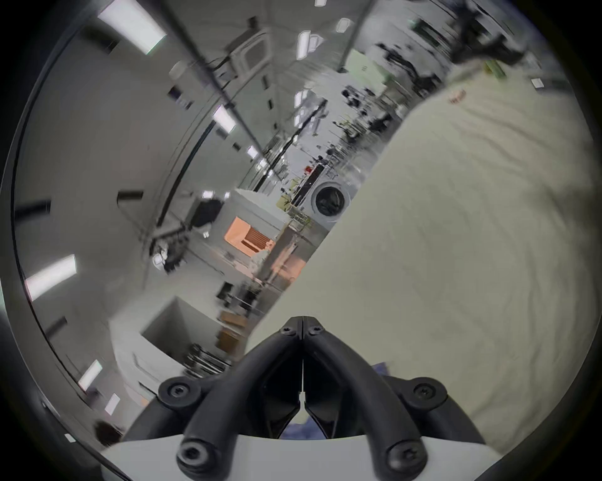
Work out whether pixel [427, 181] or pixel [203, 224] is the more distant one. Return JSON.
Answer:
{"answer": "pixel [203, 224]"}
How far does pixel [150, 219] lie from the point of view of this shot? (in centimetres) Return JSON.
Answer:
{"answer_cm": 511.1}
Depth check: which is nearer the camera, pixel [413, 267] or pixel [432, 150]? Return JSON.
Answer:
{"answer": "pixel [413, 267]"}
Please report the distance between the lens and pixel [389, 295]. (in centimetres) Return JSON.
Answer:
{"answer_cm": 33.3}
In this picture, how far from the camera is pixel [368, 211]? (in centimetres) Return JSON.
Answer:
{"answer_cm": 68.1}
How far off is pixel [427, 181] from pixel [413, 267]? (in centimetres) Return JSON.
Answer:
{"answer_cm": 27.6}
